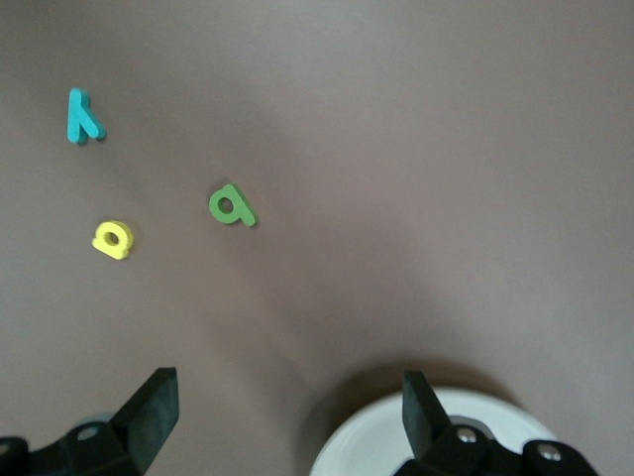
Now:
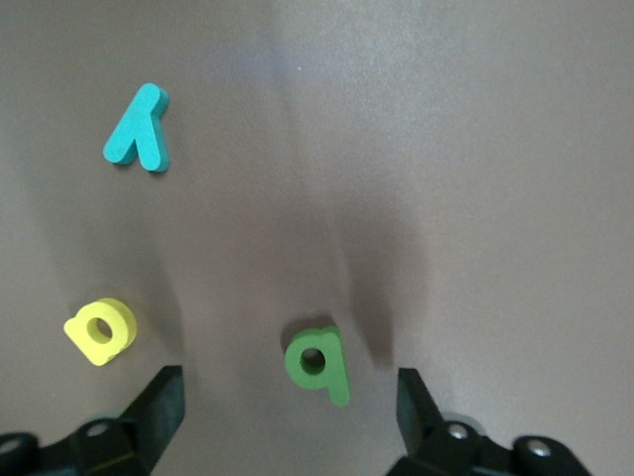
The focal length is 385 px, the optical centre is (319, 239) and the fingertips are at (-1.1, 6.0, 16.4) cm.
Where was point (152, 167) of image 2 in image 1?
[95, 135]
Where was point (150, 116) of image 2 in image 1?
[82, 108]
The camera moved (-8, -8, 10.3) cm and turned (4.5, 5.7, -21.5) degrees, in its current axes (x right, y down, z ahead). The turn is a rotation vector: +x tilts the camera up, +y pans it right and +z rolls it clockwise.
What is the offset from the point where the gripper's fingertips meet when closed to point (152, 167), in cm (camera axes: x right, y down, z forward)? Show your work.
In image 1: (95, 135)
Lens distortion: small
Corrected for the turn = (95, 135) rotated by (-4.5, -5.7, 21.5) degrees = (100, 77)
Parallax in y = 77 - 167 = -90 px
Pixels from centre = 77 - 239 = -162 px
Depth = (focal length · move down - pixels from centre · move ahead) / parallax = (385 · (-8) - (-162) · 10.3) / (-90) = (-3080 - (-1668.6)) / (-90) = -1411.4 / (-90) = 15.7 cm
Right of the camera = (x - centre x) · depth / focal length = (152 - 319) · 15.7 / 385 = -6.8 cm
Down from the camera = (y - centre y) · depth / focal length = (167 - 239) · 15.7 / 385 = -2.9 cm
Offset = (right, down, depth) - fingertips = (-6.8, -2.9, 15.7) - (-1.1, 6.0, 16.4) = (-5.7, -8.9, -0.7) cm
Between the fingers? no
